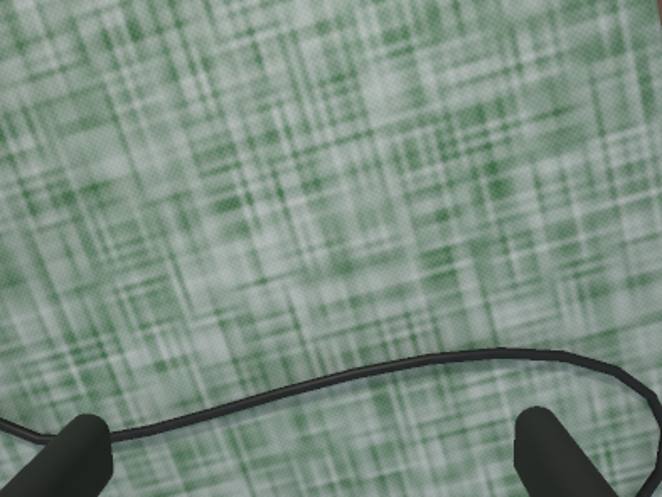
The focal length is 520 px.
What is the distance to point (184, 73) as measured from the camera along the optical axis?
0.15 m

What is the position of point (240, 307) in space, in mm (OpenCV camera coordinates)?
(-29, 19, 165)

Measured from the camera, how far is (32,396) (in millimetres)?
175

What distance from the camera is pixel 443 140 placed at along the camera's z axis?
15.2cm

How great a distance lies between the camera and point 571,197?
0.503ft

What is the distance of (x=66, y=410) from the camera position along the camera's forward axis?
6.91 inches

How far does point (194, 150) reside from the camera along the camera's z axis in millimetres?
155

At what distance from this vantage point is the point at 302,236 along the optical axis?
0.523 feet

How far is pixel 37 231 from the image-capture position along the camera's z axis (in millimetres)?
163

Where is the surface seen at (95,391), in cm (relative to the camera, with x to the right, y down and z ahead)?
(-7.8, 4.7, 17.4)

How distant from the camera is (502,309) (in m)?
0.16

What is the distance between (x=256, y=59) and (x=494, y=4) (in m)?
0.07

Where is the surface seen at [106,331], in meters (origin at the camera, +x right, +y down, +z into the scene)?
(-0.072, 0.026, 0.169)
